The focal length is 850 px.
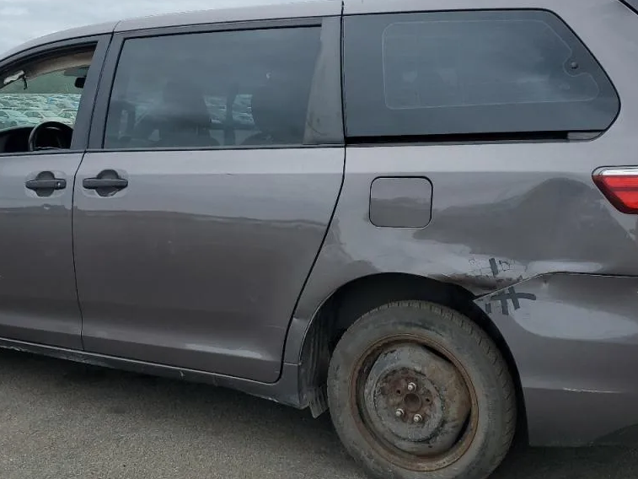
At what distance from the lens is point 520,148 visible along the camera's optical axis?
2.87 m

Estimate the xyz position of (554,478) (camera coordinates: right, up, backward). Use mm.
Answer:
(908, -923, -3276)

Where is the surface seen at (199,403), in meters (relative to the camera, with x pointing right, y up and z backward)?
(-0.58, -0.79, -4.08)

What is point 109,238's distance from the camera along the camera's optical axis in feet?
11.8

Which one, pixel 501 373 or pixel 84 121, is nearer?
pixel 501 373

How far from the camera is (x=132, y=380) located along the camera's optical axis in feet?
14.4

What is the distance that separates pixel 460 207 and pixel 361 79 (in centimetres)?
66

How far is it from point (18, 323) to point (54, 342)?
224 mm

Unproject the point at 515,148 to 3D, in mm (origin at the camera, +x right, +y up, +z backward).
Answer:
(659, 303, -2880)

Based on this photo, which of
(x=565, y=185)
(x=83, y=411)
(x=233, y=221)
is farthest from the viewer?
(x=83, y=411)

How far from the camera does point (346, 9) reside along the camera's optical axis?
3338 millimetres

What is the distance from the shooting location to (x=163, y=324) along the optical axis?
358cm

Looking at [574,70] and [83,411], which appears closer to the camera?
[574,70]

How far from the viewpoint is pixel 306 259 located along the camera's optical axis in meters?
3.17

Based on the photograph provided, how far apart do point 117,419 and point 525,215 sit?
212 cm

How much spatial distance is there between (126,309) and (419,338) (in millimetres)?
1324

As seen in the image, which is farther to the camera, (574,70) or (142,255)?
(142,255)

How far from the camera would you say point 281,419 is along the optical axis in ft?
12.8

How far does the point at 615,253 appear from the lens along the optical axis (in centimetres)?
269

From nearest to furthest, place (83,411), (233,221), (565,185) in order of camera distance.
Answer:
1. (565,185)
2. (233,221)
3. (83,411)

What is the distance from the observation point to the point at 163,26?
3745 millimetres

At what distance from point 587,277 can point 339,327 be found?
1.05m

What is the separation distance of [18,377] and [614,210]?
3.17 meters
